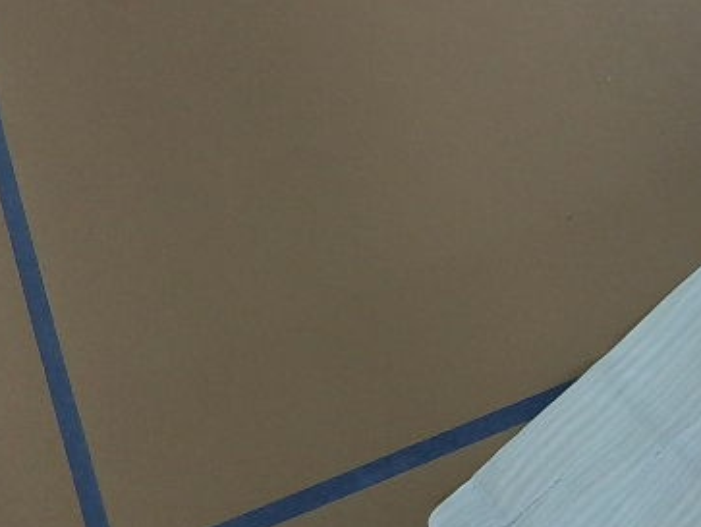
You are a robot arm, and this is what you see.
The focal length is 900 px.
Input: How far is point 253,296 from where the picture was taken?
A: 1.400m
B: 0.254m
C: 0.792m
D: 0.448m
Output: D: 0.448m
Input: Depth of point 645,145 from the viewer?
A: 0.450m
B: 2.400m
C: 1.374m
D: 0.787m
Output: A: 0.450m
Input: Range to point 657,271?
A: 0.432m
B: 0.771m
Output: A: 0.432m
